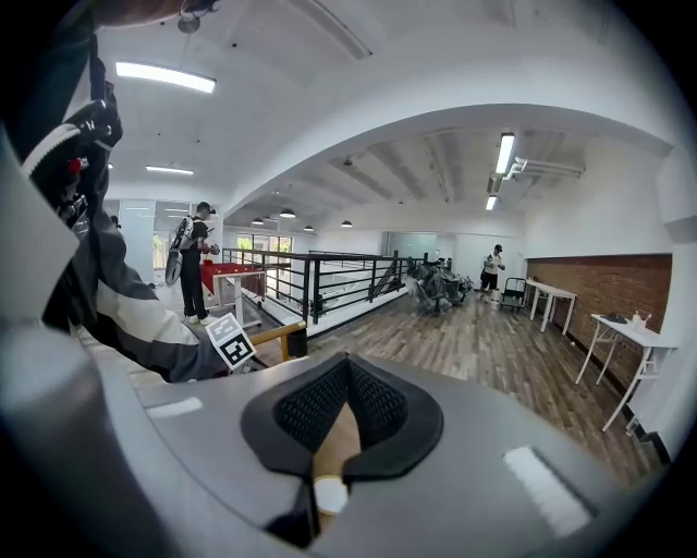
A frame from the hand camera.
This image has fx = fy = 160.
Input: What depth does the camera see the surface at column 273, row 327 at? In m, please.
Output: 2.03
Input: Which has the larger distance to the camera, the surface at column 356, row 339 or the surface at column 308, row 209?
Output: surface at column 308, row 209
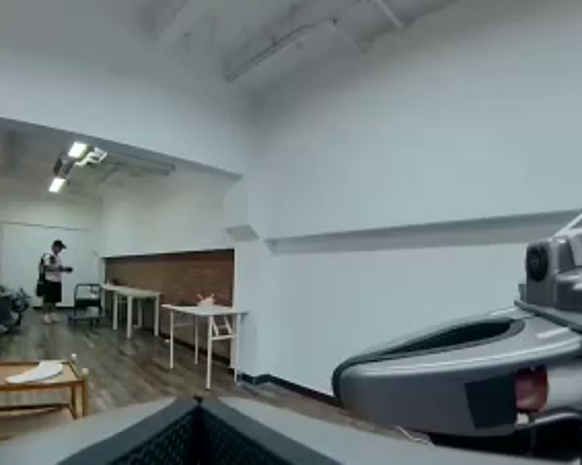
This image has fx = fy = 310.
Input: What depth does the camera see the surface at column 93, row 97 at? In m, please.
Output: 1.98
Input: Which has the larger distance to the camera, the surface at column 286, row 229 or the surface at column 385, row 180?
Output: surface at column 286, row 229
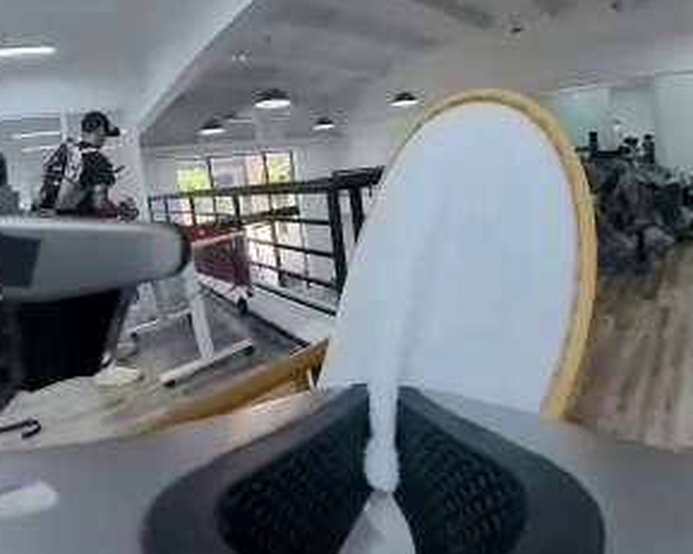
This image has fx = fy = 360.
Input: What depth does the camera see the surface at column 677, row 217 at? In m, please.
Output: 2.58
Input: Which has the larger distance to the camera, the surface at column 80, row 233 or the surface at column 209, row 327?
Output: surface at column 209, row 327
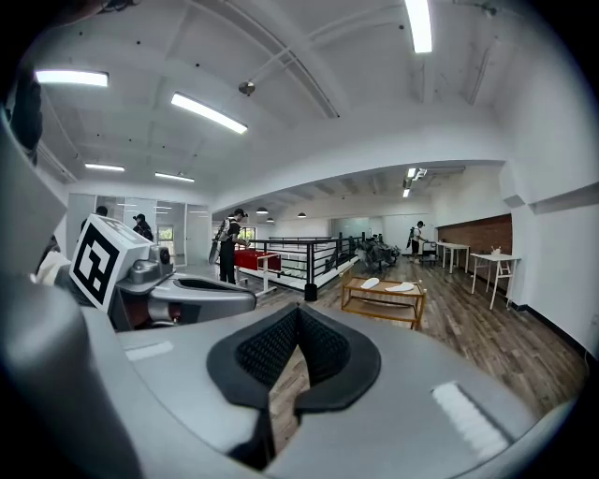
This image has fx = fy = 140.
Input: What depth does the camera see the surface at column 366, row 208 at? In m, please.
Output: 6.25
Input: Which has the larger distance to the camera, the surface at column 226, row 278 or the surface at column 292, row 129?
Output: surface at column 292, row 129
